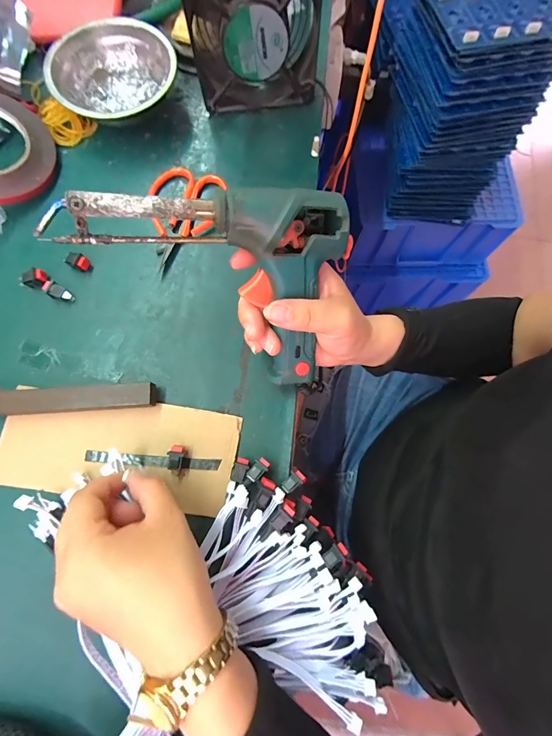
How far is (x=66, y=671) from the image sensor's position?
26.3 centimetres

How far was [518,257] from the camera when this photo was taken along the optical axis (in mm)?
1350

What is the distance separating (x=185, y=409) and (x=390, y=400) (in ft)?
0.870

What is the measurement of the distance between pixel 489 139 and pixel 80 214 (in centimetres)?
63.8

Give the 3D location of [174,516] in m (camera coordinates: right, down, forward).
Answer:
(-0.067, 0.098, 0.223)

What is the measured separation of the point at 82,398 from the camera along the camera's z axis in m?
0.281

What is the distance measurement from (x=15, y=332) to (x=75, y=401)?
0.099 meters

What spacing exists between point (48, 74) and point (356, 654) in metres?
0.599

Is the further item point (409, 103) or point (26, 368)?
point (409, 103)

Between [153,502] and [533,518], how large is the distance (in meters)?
0.218

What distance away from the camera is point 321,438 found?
45.6 centimetres

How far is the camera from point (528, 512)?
0.173 metres

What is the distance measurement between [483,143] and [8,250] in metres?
0.685

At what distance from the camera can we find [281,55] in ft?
1.082

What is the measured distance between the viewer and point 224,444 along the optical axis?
0.288m

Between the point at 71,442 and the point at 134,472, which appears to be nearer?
the point at 134,472

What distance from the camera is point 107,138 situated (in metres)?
0.367

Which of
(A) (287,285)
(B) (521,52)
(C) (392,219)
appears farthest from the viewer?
(C) (392,219)

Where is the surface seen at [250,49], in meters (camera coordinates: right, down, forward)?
(-0.024, -0.301, 0.320)

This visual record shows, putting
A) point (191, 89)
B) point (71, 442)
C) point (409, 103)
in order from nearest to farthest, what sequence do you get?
1. point (71, 442)
2. point (191, 89)
3. point (409, 103)

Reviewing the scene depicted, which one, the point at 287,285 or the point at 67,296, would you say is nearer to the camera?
the point at 287,285

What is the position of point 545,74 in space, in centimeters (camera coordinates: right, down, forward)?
(37.5, -41.0, 47.3)

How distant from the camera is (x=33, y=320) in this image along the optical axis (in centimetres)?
31.6
